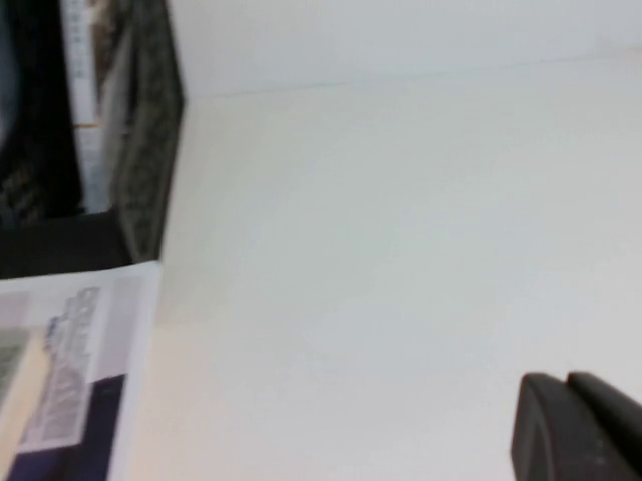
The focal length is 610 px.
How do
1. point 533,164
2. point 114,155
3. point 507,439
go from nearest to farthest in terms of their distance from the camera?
point 507,439 → point 114,155 → point 533,164

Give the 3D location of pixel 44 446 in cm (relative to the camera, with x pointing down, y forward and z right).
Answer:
(9.9, 31.6, -14.1)

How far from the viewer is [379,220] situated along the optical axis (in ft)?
1.601

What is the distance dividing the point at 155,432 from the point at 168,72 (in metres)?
0.313

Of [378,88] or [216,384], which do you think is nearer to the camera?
[216,384]

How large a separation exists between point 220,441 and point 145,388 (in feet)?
0.211

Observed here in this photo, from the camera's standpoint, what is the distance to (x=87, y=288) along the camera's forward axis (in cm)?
38.6

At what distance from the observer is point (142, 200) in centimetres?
43.0

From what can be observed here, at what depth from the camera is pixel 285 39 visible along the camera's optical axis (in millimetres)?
582

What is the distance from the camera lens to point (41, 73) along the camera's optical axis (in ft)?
1.513

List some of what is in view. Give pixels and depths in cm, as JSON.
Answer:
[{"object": "flat book", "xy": [70, 381], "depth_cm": 34.2}]

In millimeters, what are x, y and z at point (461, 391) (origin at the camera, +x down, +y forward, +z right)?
(87, 386, 90)

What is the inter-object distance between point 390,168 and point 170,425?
0.921ft

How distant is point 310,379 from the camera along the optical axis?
0.395 m

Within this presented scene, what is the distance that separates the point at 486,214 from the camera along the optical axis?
487 mm

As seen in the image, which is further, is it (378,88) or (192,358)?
(378,88)

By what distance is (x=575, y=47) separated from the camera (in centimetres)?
61.7

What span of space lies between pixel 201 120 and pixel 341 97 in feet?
0.456
